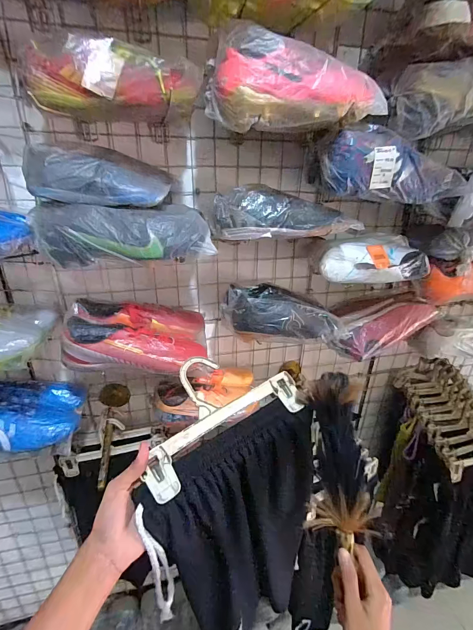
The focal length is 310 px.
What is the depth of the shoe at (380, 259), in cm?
66.1
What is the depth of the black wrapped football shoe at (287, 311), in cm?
68.4
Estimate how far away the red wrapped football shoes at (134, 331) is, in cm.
62.4
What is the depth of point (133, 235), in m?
0.480
